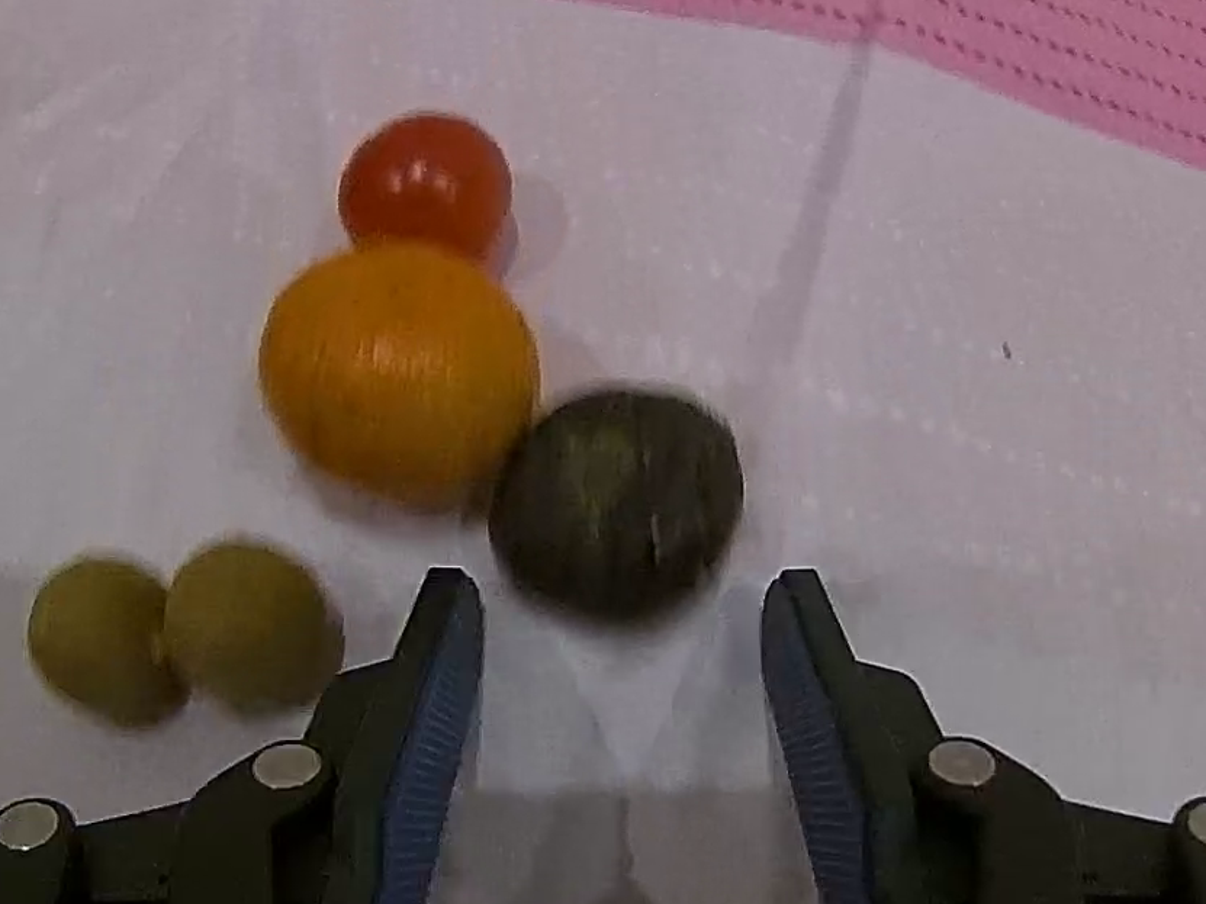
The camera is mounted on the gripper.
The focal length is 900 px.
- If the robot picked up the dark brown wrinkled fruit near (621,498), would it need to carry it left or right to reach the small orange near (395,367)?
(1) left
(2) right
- 1
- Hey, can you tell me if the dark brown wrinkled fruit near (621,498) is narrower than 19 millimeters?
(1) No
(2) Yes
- 1
